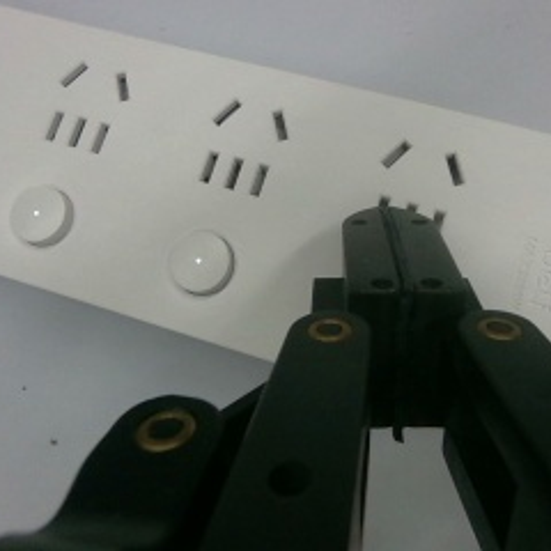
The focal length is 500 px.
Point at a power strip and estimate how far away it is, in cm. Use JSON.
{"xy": [136, 173], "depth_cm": 12.4}
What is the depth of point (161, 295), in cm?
11.7
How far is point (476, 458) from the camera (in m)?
0.071
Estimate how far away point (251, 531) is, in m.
0.043
